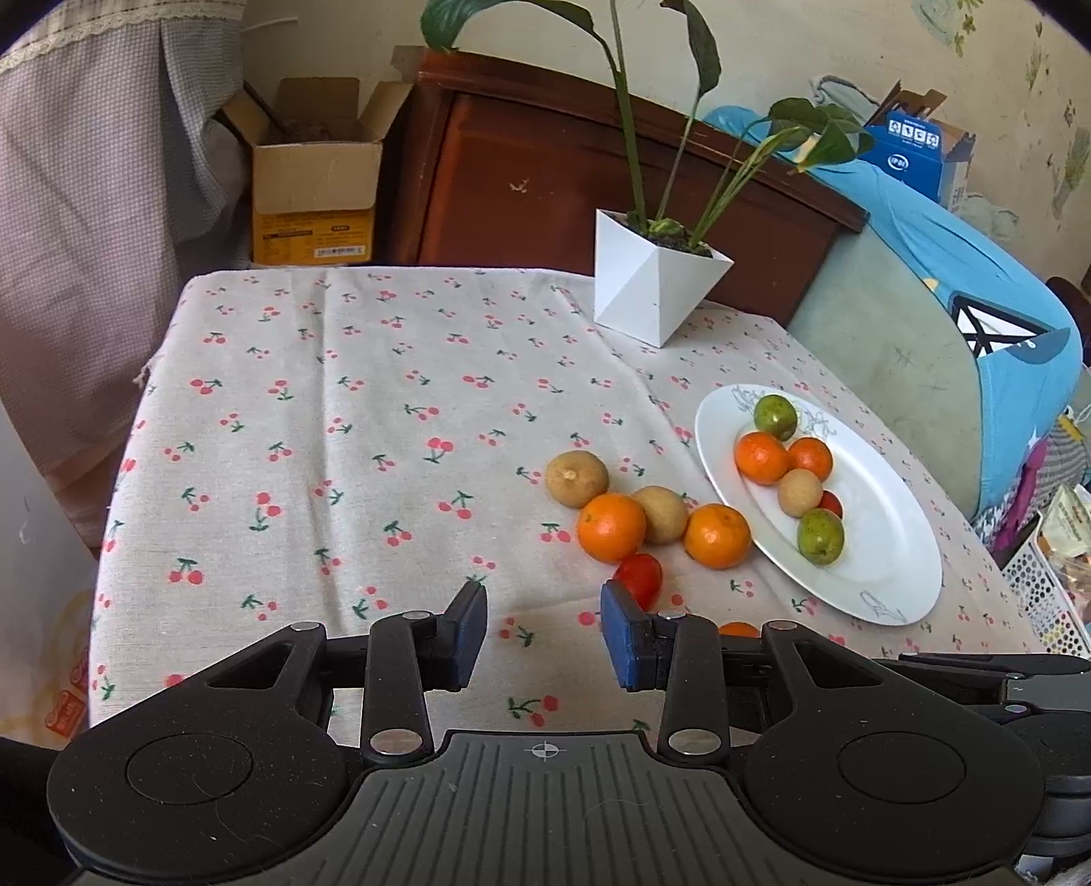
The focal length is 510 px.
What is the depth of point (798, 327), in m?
0.557
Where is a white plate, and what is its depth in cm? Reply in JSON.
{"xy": [888, 573], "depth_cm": 25.9}
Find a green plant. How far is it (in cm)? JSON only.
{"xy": [797, 121], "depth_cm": 22.2}
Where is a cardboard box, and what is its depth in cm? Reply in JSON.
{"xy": [316, 155], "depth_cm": 36.3}
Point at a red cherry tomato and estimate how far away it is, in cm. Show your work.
Position in the image: (641, 573)
Edge pixels: (625, 558), (657, 593)
Size in the image = √((657 - 625)² + (593 - 558)²) = 47 px
Real size ≈ 1.9 cm
Distance = focal length · real size / size in the image = 510 · 1.9 / 47 = 20.6 cm
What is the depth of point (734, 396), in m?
0.331
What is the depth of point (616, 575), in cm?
20.0
